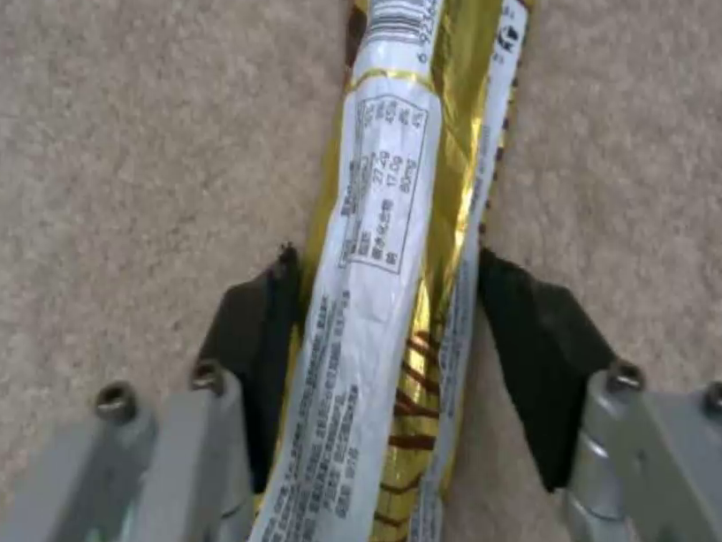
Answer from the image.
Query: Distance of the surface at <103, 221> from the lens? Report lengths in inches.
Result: 5.1 in
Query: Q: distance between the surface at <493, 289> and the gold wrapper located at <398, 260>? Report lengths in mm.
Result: 28 mm
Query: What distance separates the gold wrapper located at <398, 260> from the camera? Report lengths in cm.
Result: 10.8 cm
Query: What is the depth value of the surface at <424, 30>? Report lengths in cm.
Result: 11.5 cm
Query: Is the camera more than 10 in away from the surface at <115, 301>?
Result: no
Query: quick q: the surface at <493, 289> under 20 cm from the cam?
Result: yes
